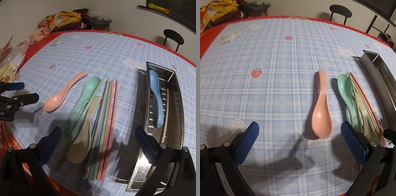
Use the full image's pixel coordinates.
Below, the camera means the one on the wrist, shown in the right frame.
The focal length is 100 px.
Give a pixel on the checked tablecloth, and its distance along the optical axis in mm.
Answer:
(273,90), 196 mm

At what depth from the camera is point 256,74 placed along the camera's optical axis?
208mm

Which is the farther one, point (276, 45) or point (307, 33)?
point (307, 33)

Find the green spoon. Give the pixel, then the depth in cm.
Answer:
(346, 92), 20.9 cm

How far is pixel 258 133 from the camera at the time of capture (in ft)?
0.353

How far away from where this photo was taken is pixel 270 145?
15.3 cm

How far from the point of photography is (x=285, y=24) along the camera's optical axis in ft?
1.060

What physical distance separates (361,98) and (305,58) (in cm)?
17.3

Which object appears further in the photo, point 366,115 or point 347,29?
point 347,29

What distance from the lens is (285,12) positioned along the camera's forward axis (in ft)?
2.785

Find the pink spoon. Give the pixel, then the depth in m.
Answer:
(321, 110), 0.177 m

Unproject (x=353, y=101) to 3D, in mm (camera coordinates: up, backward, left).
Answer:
(-9, -193, -116)

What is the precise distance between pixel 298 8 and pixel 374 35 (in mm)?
1250

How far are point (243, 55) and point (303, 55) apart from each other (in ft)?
0.536

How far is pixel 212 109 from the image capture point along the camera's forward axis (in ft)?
0.527

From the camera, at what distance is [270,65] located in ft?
0.732

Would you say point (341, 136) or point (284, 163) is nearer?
point (284, 163)

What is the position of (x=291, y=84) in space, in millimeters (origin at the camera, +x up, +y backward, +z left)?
(29, -208, 13)

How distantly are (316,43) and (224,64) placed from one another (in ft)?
0.910

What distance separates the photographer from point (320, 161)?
0.489 feet
